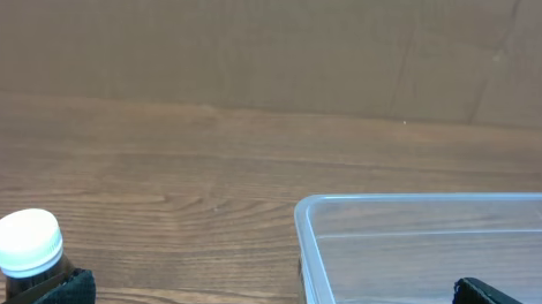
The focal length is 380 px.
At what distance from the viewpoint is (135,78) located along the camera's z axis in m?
0.59

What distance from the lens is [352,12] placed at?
1.780ft

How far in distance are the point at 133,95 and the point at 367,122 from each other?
0.38 metres

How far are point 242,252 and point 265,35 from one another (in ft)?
1.14

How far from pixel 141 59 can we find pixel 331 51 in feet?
0.95

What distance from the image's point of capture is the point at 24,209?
35.9 cm

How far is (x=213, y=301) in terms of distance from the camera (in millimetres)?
286

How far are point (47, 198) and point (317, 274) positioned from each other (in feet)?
1.03

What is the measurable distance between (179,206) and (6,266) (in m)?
0.21

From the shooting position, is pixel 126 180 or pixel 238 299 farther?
pixel 126 180

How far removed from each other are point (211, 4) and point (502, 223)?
1.470 feet

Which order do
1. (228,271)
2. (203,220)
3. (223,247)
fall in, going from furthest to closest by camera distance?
(203,220) > (223,247) > (228,271)

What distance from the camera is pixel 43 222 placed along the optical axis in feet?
0.62

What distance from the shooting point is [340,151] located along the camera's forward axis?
51.5cm

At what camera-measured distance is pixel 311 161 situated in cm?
48.3

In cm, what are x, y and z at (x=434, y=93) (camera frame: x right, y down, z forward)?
(26.6, -9.5, 60.9)

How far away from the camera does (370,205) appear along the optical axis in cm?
26.6

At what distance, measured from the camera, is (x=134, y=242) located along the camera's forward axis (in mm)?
333

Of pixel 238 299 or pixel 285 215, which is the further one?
pixel 285 215

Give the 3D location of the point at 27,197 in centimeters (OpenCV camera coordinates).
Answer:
(-24.5, 4.6, 37.3)

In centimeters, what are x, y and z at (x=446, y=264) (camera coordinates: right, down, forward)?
(14.5, 9.3, 30.5)

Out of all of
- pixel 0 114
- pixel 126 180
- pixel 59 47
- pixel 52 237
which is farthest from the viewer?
pixel 59 47
